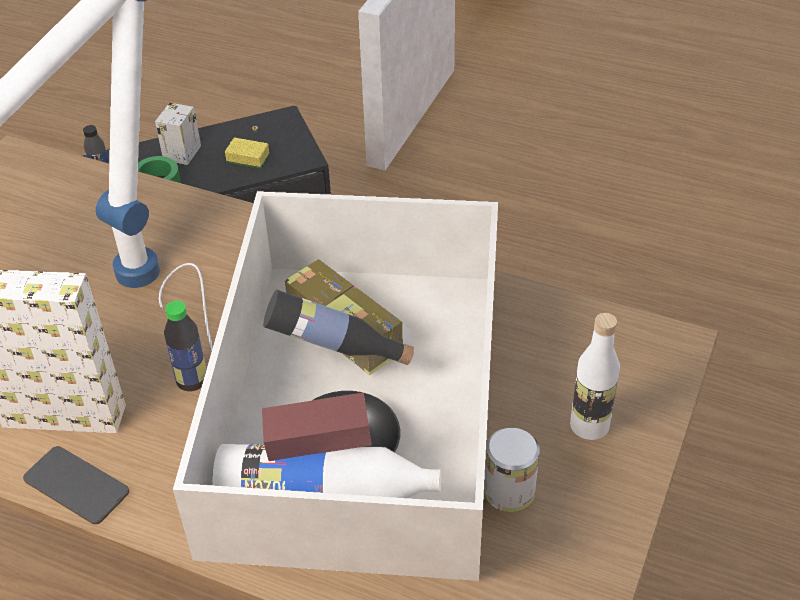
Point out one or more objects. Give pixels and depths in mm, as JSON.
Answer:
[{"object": "bottle", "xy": [330, 328], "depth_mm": 1690}, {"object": "box", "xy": [55, 356], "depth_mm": 1626}]

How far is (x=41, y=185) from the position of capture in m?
2.17

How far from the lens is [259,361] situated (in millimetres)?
1840

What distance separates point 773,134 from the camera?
11.828 feet

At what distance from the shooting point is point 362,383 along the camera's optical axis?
1803 millimetres

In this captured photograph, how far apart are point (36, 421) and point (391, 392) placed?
1.801ft

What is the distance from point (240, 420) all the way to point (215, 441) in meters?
0.12

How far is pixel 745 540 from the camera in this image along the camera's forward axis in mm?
2559

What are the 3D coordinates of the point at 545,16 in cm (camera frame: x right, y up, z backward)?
(53.0, 103.3, -412.5)

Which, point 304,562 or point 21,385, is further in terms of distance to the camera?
point 21,385

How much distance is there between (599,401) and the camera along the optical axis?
1653mm

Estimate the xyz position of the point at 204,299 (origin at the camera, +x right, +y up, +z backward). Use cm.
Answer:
(-33.5, 0.1, -194.2)

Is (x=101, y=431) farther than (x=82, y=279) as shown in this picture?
Yes

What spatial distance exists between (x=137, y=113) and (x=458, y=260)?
582 mm

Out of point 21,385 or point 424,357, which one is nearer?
point 21,385

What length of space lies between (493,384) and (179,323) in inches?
19.67

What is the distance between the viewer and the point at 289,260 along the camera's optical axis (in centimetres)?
197.6

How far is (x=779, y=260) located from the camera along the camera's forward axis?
10.492ft
